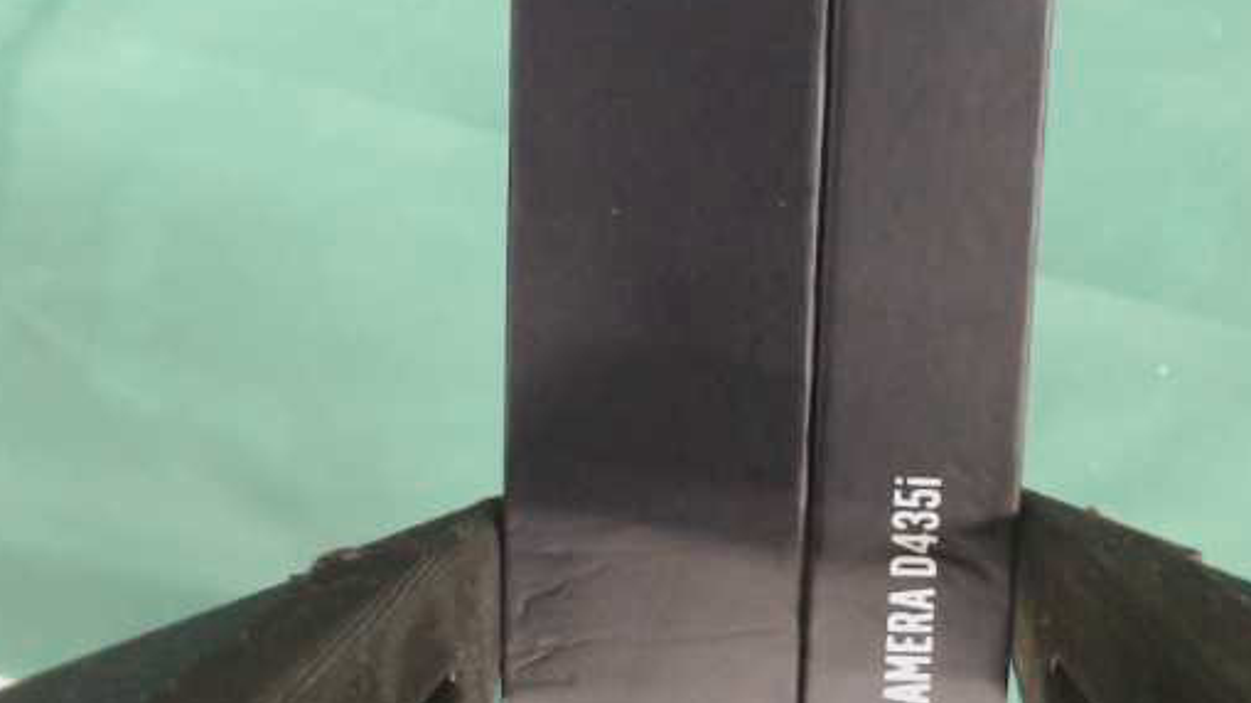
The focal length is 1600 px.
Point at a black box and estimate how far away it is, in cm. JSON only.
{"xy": [777, 50], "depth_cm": 13.7}
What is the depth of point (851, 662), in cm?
14.8
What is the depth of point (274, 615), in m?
0.117
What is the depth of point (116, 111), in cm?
51.7
